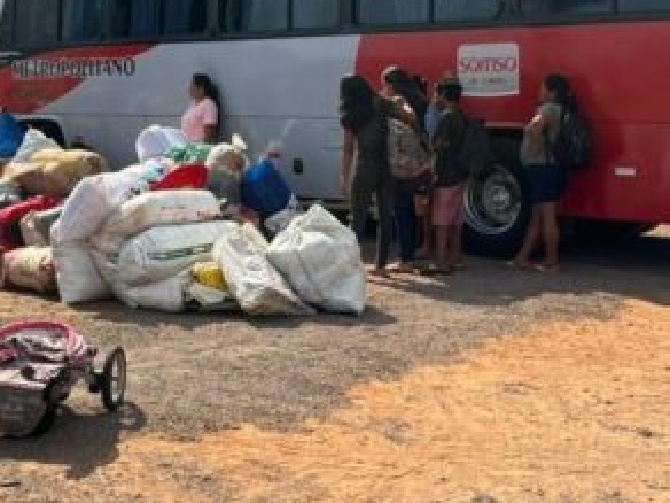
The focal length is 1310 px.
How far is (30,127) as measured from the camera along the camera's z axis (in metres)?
15.3

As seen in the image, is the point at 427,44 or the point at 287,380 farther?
the point at 427,44

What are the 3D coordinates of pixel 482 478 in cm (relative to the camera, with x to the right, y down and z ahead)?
(59, 92, 549)

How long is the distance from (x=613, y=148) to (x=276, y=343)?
12.9ft

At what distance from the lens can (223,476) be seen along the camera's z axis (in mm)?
5435

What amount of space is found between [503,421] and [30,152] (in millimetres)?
8006

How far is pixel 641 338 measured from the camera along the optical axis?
8579 mm

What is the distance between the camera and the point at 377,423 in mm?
6307

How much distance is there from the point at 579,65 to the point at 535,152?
32.5 inches

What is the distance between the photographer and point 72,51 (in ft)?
48.8

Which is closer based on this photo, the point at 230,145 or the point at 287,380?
the point at 287,380

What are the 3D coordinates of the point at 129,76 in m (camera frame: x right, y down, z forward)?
(-2.26, -1.92, 14.29)

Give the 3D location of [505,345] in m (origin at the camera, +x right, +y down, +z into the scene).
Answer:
(1.03, 0.57, 8.20)

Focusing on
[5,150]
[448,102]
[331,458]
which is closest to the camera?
[331,458]

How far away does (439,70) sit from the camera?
11.7 meters

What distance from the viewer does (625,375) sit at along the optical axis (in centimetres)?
747

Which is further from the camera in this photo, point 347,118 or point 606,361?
point 347,118

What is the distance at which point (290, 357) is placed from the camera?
7665 millimetres

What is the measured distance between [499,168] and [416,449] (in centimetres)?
608

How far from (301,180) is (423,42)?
1976mm

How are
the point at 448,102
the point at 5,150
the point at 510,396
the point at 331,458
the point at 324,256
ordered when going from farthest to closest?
the point at 5,150
the point at 448,102
the point at 324,256
the point at 510,396
the point at 331,458

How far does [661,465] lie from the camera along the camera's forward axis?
5727 millimetres

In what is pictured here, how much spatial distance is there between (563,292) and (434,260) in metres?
1.45
